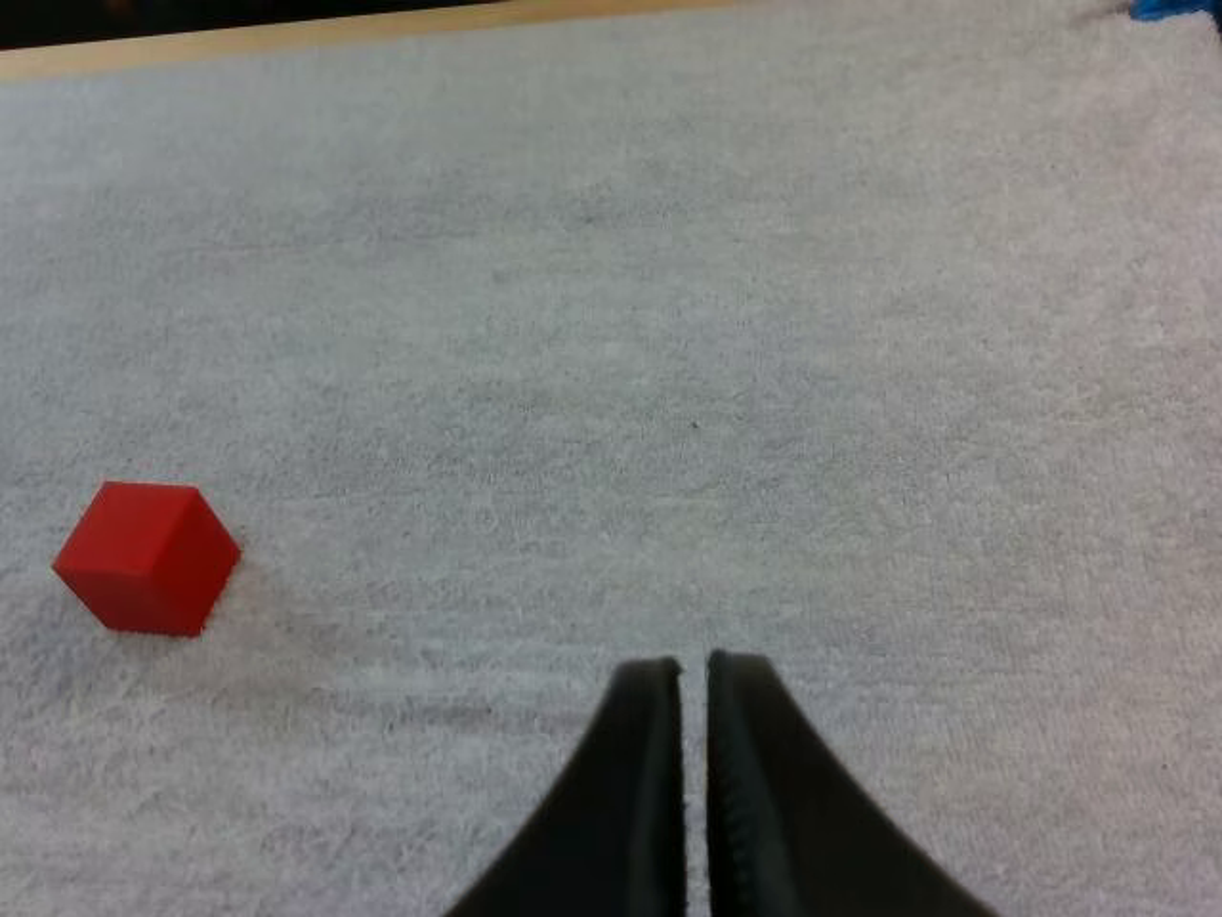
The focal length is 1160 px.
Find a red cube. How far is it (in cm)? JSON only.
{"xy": [146, 558], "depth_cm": 39.5}
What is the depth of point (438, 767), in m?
0.364
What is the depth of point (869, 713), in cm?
35.2
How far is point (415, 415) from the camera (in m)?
0.479
